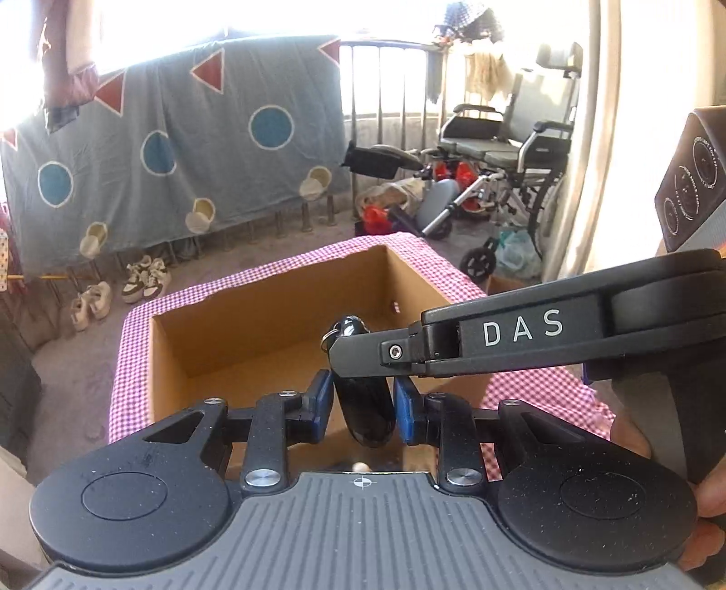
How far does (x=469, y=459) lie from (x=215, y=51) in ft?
5.039

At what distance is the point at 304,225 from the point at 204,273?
1.822 feet

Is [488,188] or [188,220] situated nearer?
[488,188]

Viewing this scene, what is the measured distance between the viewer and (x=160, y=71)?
95.2cm

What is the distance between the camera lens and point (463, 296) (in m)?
0.500

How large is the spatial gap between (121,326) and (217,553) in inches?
57.03

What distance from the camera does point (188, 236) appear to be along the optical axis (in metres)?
1.400

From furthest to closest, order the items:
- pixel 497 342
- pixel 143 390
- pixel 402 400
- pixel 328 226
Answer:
pixel 328 226, pixel 143 390, pixel 402 400, pixel 497 342

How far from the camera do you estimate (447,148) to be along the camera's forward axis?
1.310 metres

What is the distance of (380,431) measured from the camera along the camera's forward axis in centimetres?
13.3

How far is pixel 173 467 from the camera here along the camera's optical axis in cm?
5.9

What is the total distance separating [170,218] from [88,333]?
2.054 feet

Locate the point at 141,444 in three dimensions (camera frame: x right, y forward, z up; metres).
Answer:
(-0.054, 0.064, -0.035)

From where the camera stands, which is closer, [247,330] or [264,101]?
[247,330]

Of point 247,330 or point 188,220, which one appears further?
point 188,220

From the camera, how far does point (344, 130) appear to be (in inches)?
57.48

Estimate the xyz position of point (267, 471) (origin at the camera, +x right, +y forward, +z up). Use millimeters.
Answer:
(-21, 64, -36)

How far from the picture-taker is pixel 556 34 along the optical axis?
1051 millimetres

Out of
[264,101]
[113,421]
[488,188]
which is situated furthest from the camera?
[264,101]

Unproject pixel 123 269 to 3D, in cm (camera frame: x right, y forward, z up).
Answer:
(-114.2, 132.4, 14.2)

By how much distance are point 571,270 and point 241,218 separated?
139.7cm

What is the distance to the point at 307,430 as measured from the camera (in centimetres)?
9.9

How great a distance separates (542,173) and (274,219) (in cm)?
124.2
